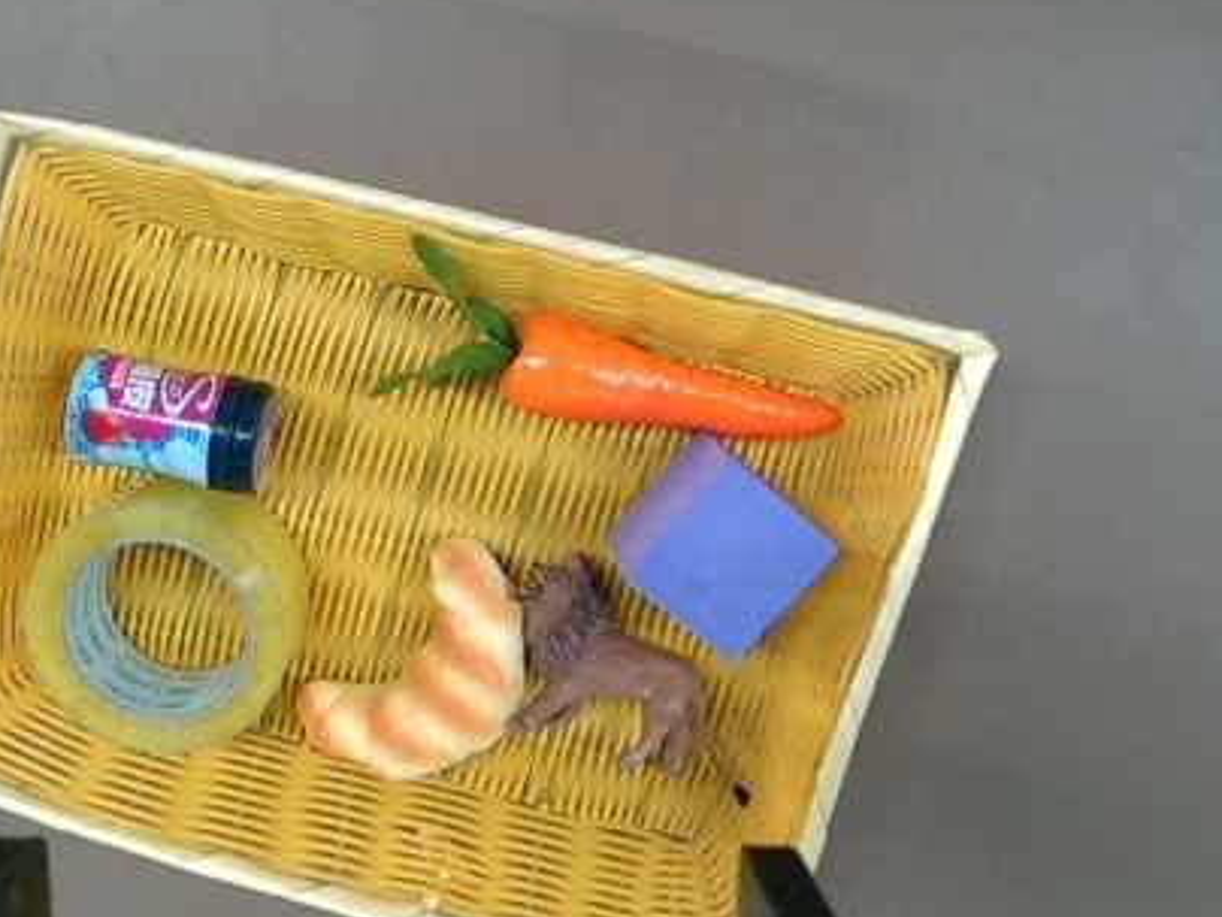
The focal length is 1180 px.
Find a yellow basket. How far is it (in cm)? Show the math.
Position in the image: (182, 258)
Edges: (331, 910), (496, 218)
Size in pixels = sqrt((496 - 331)^2 + (910 - 218)^2) = 711 px
Actual size: about 28.9 cm
Depth = focal length * actual size / size in pixels = 1180 * 28.9 / 711 = 48.0 cm
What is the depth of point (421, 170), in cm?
49.7
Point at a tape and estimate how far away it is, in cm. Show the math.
Position in the image: (149, 706)
Edges: (29, 593), (296, 642)
Size in pixels = sqrt((296 - 29)^2 + (642 - 593)^2) = 271 px
Actual size: about 11.3 cm
Depth = focal length * actual size / size in pixels = 1180 * 11.3 / 271 = 49.2 cm
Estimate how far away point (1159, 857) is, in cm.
53.2
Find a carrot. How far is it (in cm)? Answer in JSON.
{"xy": [567, 367], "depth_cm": 47.2}
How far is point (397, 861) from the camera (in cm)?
50.3
